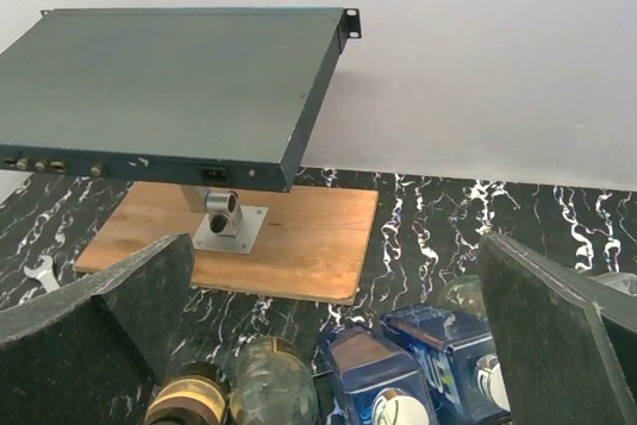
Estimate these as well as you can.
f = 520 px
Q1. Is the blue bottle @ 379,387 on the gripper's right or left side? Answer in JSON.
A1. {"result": "right"}

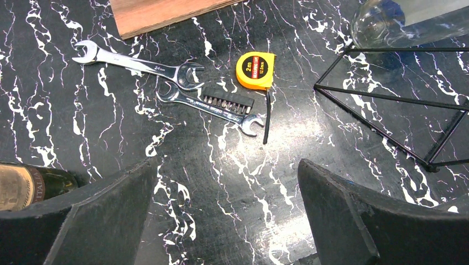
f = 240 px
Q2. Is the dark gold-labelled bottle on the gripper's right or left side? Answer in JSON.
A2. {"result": "left"}

